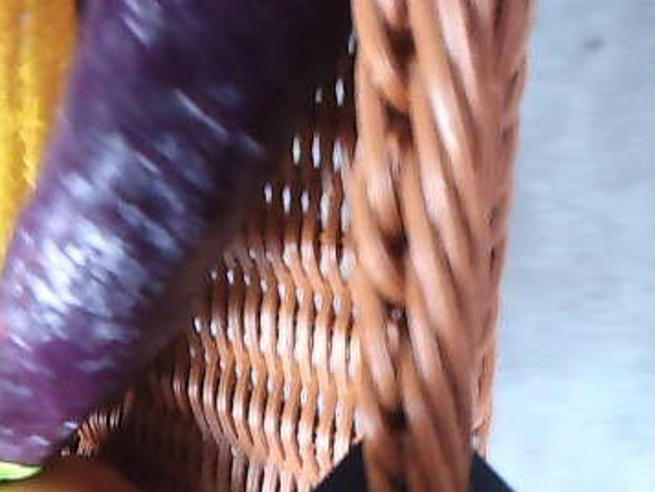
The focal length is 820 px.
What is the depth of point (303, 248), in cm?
18.2
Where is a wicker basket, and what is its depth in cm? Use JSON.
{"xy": [400, 239], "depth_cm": 10.0}
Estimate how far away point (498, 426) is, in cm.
30.5
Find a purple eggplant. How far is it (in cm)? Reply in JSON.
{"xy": [217, 0], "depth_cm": 12.8}
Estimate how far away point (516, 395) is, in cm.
29.8
